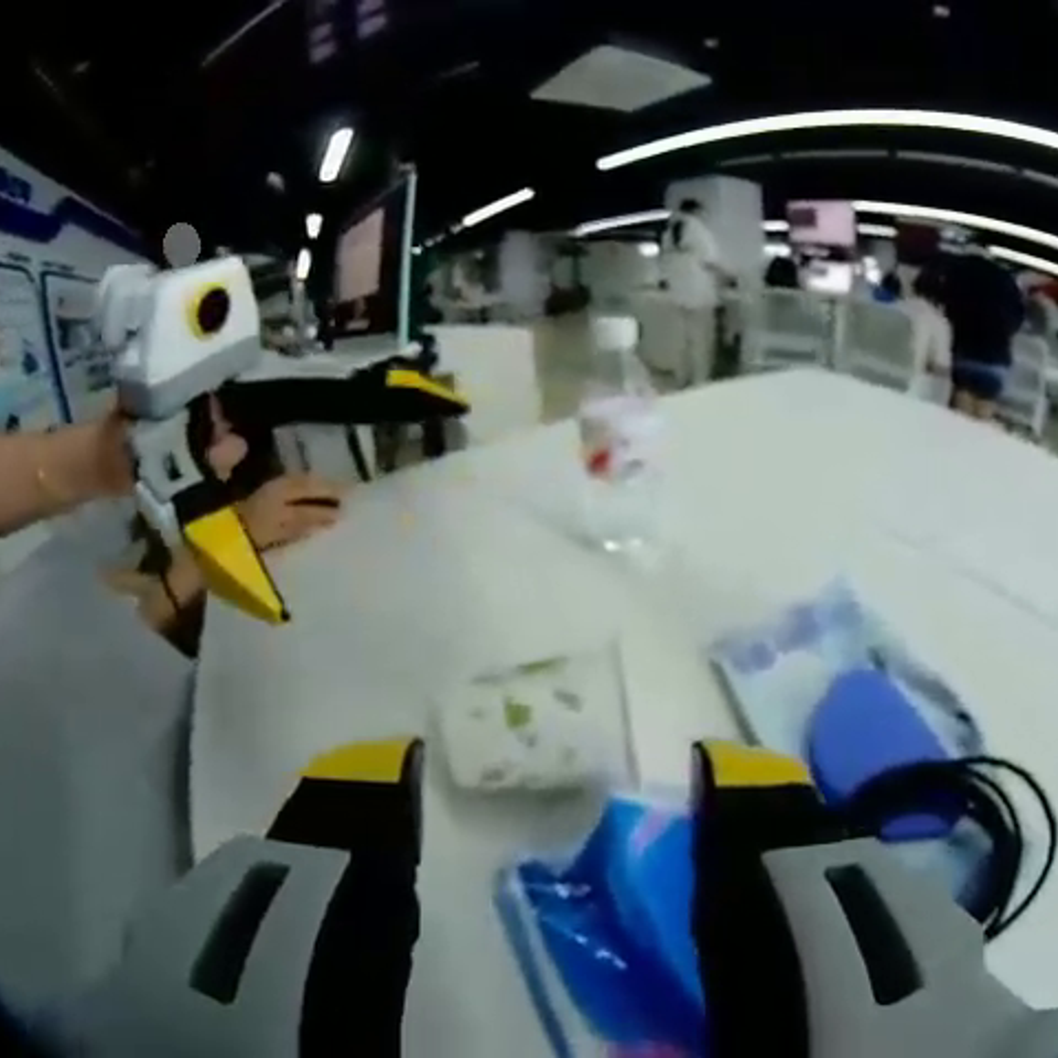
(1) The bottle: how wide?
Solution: approx. 2.2 inches
